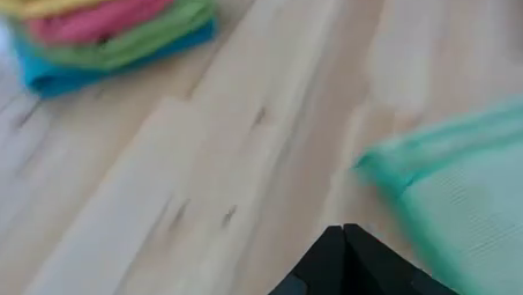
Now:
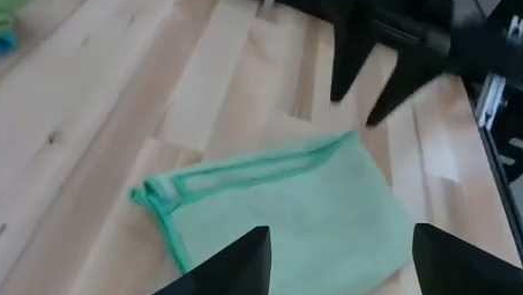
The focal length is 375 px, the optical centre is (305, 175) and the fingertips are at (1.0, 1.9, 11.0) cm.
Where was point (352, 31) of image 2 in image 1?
out of view
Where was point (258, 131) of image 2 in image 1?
[482, 82]
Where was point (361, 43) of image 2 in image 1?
out of view
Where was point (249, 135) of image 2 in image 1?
[473, 89]
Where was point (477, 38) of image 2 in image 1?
out of view
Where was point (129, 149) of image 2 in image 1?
[338, 121]
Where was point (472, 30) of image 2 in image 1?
out of view
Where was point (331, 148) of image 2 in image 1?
out of view
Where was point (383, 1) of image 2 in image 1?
out of view
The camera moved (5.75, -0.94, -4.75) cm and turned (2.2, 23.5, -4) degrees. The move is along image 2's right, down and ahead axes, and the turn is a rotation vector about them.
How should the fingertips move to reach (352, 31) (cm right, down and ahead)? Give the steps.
Same point in image 1: out of view, so can't triangulate
Depth ≈ 28.9 cm
Right of the camera = (x - centre x) × depth / focal length = (352 - 305) × 28.9 / 375 = 3.6 cm
Down from the camera = (y - centre y) × depth / focal length = (31 - 175) × 28.9 / 375 = -11.1 cm
From the fingertips = (right, down, depth) - fingertips = (3.6, -11.1, 28.9) - (1.0, 1.9, 11.0) = (2.6, -13.0, 17.9) cm
If I closed now, would that point be between the fingertips? no
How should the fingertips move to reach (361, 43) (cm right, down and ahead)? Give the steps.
Same point in image 1: out of view, so can't triangulate
Depth ≈ 29.3 cm
Right of the camera = (x - centre x) × depth / focal length = (361 - 305) × 29.3 / 375 = 4.4 cm
Down from the camera = (y - centre y) × depth / focal length = (43 - 175) × 29.3 / 375 = -10.3 cm
From the fingertips = (right, down, depth) - fingertips = (4.4, -10.3, 29.3) - (1.0, 1.9, 11.0) = (3.4, -12.2, 18.3) cm
If I closed now, would that point be between the fingertips? no
